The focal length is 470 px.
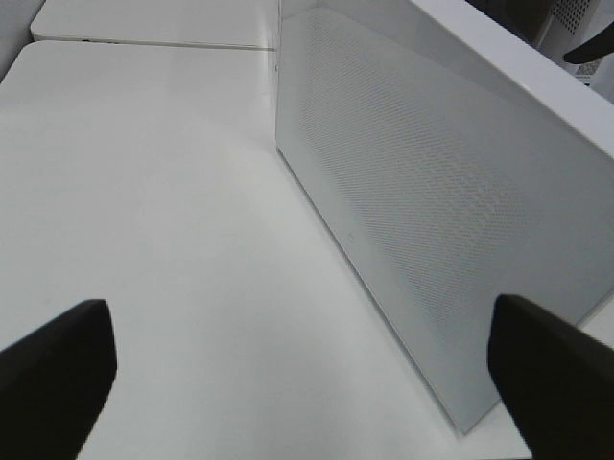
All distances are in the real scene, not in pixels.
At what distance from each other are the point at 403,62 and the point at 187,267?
26.0 cm

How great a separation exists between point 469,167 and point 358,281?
7.79 inches

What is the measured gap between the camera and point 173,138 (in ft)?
1.78

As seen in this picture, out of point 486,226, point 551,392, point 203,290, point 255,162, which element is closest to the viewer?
point 551,392

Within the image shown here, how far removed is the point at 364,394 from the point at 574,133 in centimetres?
24.9

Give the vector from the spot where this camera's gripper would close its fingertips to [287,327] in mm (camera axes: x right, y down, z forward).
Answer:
(-15, 67, 276)

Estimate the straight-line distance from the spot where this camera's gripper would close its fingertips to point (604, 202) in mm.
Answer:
146

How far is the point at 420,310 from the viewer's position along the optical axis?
350 mm

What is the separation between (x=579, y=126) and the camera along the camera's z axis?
0.20 m

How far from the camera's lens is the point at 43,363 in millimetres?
90

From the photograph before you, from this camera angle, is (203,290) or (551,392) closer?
(551,392)

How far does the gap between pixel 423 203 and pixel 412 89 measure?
73 mm

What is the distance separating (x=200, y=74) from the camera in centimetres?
62.9

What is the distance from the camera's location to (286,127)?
0.49 metres

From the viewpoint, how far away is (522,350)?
0.349ft

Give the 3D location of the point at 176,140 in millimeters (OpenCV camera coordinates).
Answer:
(-147, -78, 539)

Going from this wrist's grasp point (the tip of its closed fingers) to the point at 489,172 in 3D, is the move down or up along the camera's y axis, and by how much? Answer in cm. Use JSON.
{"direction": "up", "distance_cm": 5.1}

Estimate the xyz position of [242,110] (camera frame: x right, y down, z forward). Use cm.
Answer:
(-7.8, -12.1, 58.4)

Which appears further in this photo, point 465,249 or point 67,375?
point 465,249

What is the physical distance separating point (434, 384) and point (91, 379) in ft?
1.03

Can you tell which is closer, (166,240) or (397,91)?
(397,91)

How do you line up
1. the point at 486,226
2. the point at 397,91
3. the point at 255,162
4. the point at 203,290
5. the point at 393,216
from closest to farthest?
the point at 486,226, the point at 397,91, the point at 393,216, the point at 203,290, the point at 255,162

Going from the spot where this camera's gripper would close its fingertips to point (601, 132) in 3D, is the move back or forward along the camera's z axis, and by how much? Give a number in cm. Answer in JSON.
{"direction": "forward", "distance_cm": 7.5}

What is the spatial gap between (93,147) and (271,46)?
0.969ft

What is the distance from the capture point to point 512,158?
231 millimetres

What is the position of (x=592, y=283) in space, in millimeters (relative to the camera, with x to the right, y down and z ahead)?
(127, 33, 211)

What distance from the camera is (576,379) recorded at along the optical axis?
0.291ft
